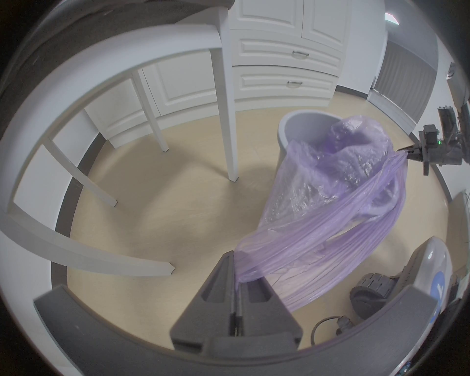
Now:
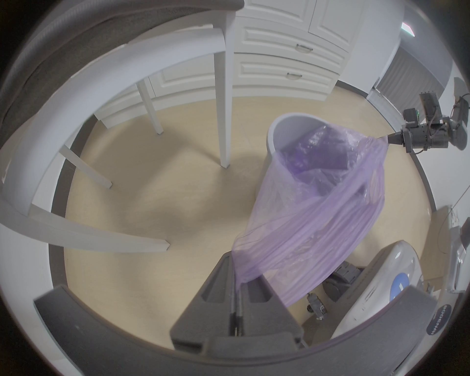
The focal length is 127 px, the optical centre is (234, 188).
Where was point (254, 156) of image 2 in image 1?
[264, 167]
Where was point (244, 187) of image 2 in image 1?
[256, 201]
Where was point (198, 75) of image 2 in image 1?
[200, 92]
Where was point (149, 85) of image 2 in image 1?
[153, 103]
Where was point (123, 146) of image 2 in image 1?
[130, 165]
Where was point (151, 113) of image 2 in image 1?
[156, 131]
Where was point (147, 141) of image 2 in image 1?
[153, 158]
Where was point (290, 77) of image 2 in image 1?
[291, 86]
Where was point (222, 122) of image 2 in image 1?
[226, 129]
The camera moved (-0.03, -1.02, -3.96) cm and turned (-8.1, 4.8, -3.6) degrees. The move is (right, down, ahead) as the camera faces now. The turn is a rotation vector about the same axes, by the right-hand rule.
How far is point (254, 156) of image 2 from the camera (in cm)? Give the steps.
Match in image 1: (264, 167)
Lens distortion: small
With the camera's turn undone = (264, 167) rotated by (8.1, -4.8, 3.6) degrees = (256, 150)
Disparity in y = 150 - 156 = -6 px, too small to triangulate
Depth: about 47.8 cm
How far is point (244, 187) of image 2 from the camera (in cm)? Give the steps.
Match in image 1: (256, 201)
Lens distortion: small
With the camera's turn undone = (256, 201) rotated by (8.1, -4.8, 3.6) degrees = (245, 184)
Disparity in y = 184 - 187 = -3 px, too small to triangulate
Depth: about 42.1 cm
